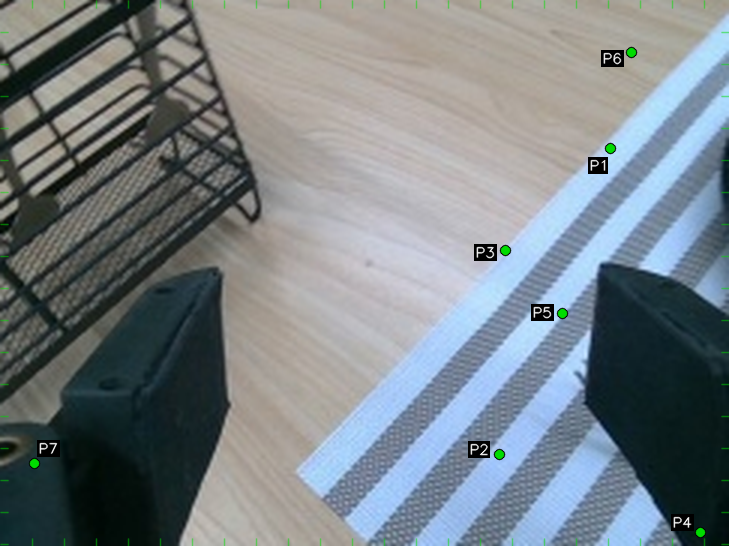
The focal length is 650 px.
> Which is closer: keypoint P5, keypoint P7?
Keypoint P7.
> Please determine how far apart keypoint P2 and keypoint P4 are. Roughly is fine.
167mm.
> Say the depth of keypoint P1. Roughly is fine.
309mm.
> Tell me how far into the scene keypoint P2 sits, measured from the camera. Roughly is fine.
235mm.
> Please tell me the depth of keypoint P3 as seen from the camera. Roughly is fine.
284mm.
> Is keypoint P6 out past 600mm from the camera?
No.
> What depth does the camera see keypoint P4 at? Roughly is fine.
72mm.
